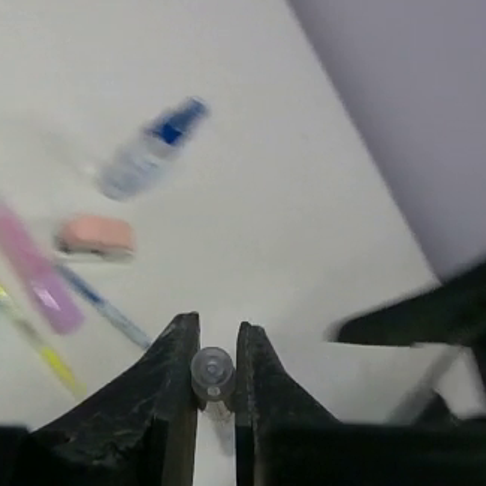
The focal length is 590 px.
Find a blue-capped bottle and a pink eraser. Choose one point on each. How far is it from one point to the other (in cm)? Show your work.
Blue-capped bottle: at (144, 159), depth ≈ 45.7 cm
Pink eraser: at (103, 237), depth ≈ 44.4 cm
Difference across the image ≈ 6.7 cm
Depth difference = 45.7 − 44.4 = 1.3 cm
Straight-line distance = √(difference across the image² + depth difference²) = √(6.7² + 1.3²) = 6.8 cm
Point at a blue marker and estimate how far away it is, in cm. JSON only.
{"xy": [78, 284], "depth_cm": 45.4}
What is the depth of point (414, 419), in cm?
66.3
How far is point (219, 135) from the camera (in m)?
0.627
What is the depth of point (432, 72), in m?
0.770
